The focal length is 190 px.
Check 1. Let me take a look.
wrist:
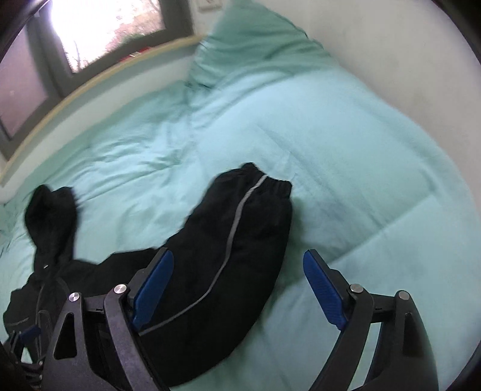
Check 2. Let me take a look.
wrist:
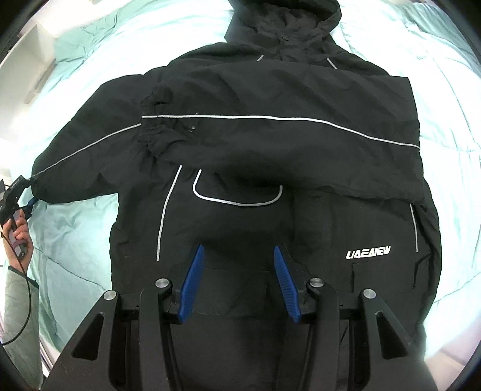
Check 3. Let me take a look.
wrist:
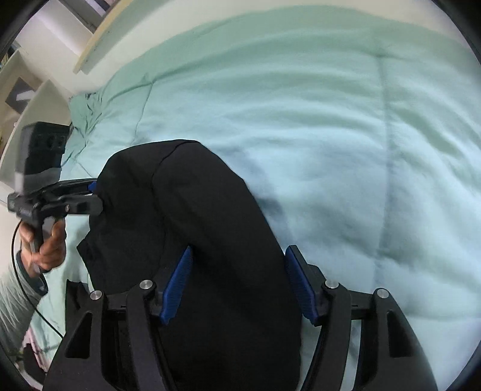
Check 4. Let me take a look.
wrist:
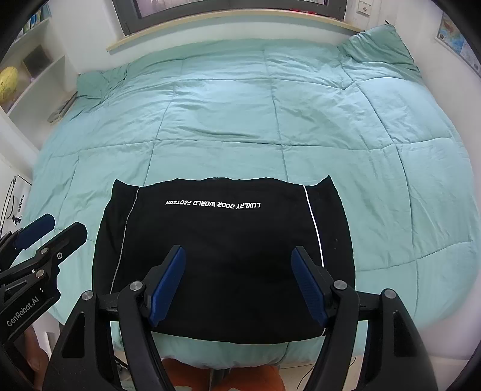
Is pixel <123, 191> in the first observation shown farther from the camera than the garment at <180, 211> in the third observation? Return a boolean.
true
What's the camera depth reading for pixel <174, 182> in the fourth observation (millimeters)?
355 mm
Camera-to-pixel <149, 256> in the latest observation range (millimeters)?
288 mm
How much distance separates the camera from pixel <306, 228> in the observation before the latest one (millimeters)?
133 mm
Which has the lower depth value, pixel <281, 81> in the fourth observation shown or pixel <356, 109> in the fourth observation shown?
pixel <356, 109> in the fourth observation shown
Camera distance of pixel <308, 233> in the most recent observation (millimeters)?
302 mm
